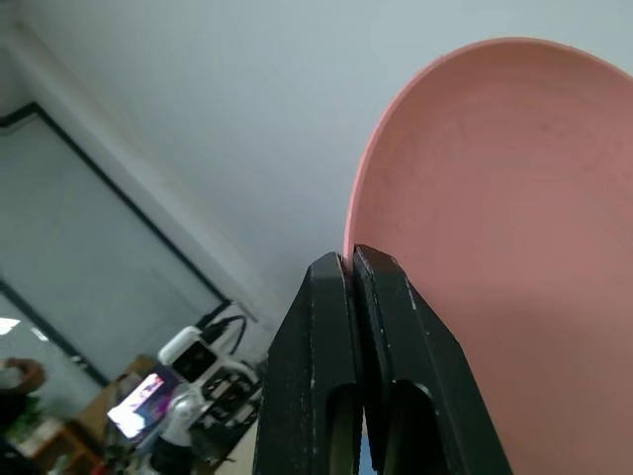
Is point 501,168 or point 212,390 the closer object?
point 501,168

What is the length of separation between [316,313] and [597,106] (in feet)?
0.514

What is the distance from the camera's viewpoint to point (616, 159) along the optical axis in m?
0.155

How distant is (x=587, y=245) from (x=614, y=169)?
3.6cm

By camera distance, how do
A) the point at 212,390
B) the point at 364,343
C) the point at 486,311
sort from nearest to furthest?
the point at 364,343 → the point at 486,311 → the point at 212,390

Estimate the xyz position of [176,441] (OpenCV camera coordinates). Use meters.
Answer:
(-0.154, 0.236, 0.443)

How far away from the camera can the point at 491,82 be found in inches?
5.40

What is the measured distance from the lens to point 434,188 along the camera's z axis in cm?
13.1

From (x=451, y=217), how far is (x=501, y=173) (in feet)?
0.101

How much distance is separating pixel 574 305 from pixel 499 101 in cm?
7.8

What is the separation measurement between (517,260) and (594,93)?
3.03 inches

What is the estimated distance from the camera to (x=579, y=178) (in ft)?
0.507

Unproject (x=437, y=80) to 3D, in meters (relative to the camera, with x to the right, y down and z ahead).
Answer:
(0.040, -0.049, 0.121)

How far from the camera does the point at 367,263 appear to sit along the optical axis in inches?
3.23

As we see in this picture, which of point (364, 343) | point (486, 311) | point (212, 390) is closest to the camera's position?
point (364, 343)

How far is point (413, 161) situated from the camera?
0.126 meters

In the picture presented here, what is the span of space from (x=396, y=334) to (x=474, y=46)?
105 mm

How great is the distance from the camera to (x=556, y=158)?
15.2 cm

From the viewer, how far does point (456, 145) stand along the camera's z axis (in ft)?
0.445

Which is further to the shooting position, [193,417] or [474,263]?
[193,417]

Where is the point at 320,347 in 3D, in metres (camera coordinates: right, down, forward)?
(0.002, 0.018, 0.063)

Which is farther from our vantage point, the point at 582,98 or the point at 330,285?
the point at 582,98

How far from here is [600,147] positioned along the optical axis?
0.156 meters
